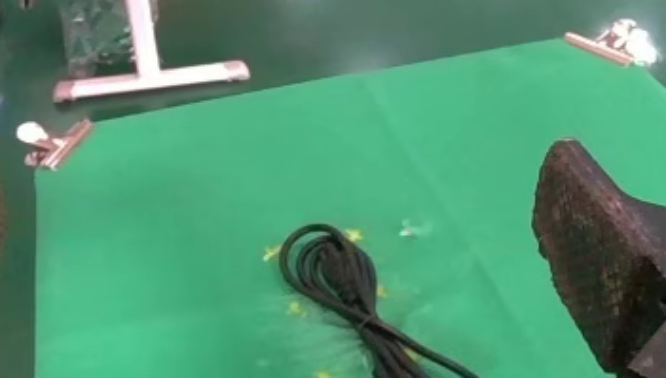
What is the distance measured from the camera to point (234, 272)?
632 millimetres

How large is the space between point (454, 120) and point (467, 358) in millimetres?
274

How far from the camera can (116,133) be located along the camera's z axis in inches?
30.34

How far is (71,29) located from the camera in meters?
2.305

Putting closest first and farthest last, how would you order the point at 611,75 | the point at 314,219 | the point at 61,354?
the point at 61,354, the point at 314,219, the point at 611,75

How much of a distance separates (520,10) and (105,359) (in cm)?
193.9

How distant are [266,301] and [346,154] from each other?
187 mm

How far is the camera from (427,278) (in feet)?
2.078

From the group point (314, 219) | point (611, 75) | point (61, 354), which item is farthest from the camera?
point (611, 75)

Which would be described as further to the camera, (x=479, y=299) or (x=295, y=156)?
(x=295, y=156)

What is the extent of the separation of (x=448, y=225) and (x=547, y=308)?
0.102 meters

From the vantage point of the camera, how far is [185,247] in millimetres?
653

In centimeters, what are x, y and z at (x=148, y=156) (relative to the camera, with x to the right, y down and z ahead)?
(-16.9, -2.9, 74.2)

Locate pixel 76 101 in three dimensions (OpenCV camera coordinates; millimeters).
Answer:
(-666, -225, 2070)

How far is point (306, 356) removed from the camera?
574 millimetres

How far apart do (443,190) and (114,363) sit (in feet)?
0.999

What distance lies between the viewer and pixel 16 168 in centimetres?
186.4

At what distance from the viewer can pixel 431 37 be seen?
2207mm

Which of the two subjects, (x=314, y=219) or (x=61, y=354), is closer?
(x=61, y=354)

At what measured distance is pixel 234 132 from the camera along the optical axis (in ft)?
2.525

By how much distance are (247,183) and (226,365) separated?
0.636ft

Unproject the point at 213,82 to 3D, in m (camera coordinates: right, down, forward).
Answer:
(-0.309, -0.272, 2.088)
